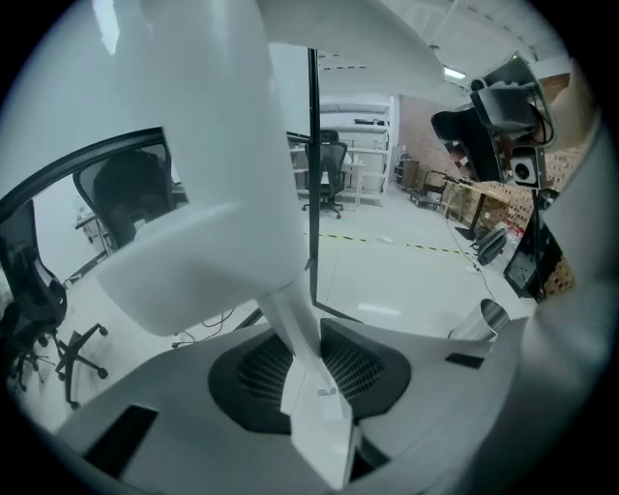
Question: Who's farther from the camera here, pixel x=368, y=209 or the brick wall at x=421, y=136?
Answer: Looking at pixel x=368, y=209 and the brick wall at x=421, y=136, the one further back is the brick wall at x=421, y=136.

Question: Who's farther from the camera here, pixel x=288, y=227 or pixel x=404, y=173?
Answer: Looking at pixel x=288, y=227 and pixel x=404, y=173, the one further back is pixel x=404, y=173.

Question: Who's farther from the camera here, pixel x=247, y=313 or pixel x=358, y=245?
Answer: Looking at pixel x=247, y=313 and pixel x=358, y=245, the one further back is pixel x=358, y=245.

Question: Who's farther from the camera here, pixel x=412, y=127 or pixel x=326, y=218?
Answer: Looking at pixel x=412, y=127 and pixel x=326, y=218, the one further back is pixel x=412, y=127.

Question: Estimate, in the real 3D scene, the distance from the brick wall at x=421, y=136 to pixel x=358, y=245. (Unit: centimetres)
Answer: The segment joining the brick wall at x=421, y=136 and pixel x=358, y=245 has a length of 534 centimeters.

Question: What is the direct line distance between pixel x=326, y=218 and pixel x=368, y=209? (Unit: centimetres)
Answer: The straight-line distance between pixel x=326, y=218 and pixel x=368, y=209 is 95 centimeters.

Question: Checking: how far is pixel x=288, y=227 from pixel x=404, y=173? (Unit: centimetres)
Answer: The distance of pixel x=288, y=227 from pixel x=404, y=173 is about 544 centimeters.

